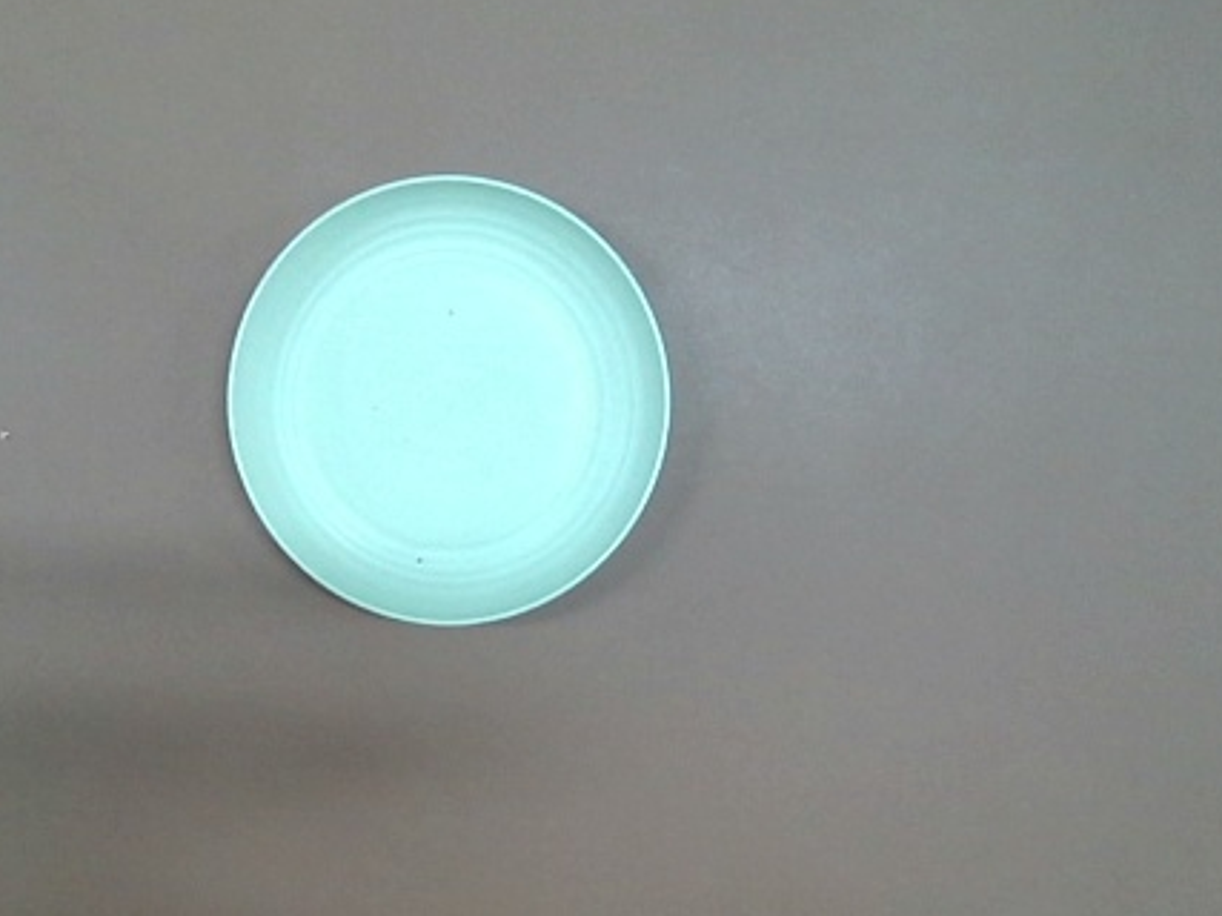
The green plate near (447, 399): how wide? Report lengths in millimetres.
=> Probably around 225 mm.
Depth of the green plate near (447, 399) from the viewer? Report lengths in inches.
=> Looks like 22.7 in.
